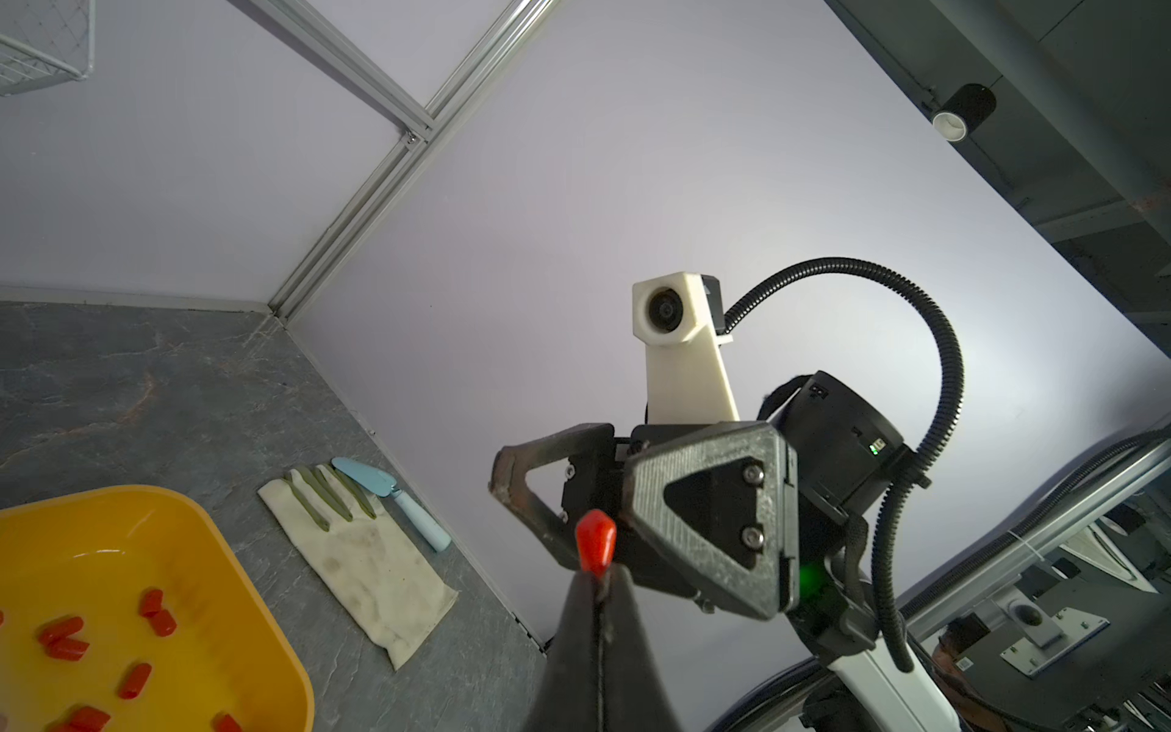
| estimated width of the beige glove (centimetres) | 11.5 |
